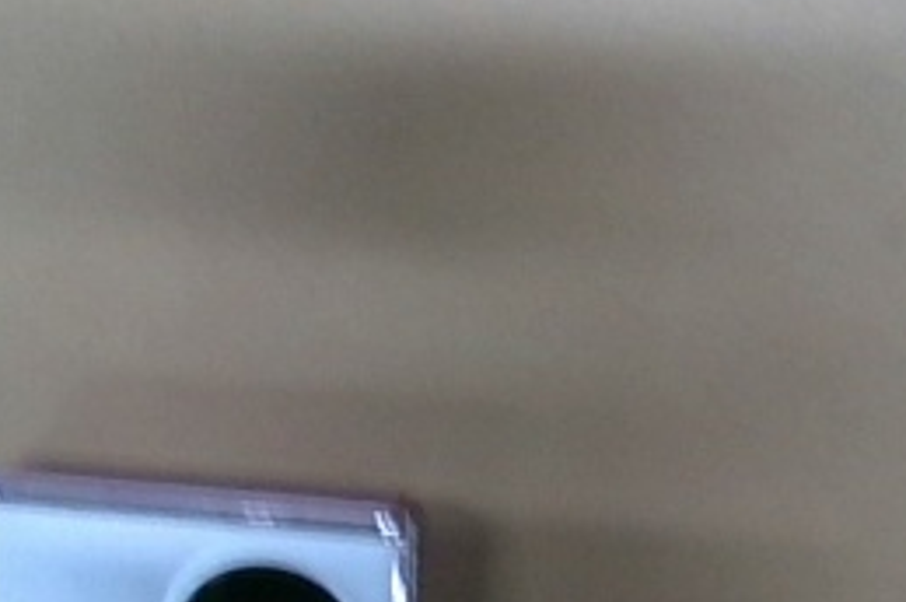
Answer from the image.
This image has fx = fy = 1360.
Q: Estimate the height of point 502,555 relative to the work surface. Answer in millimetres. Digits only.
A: 0
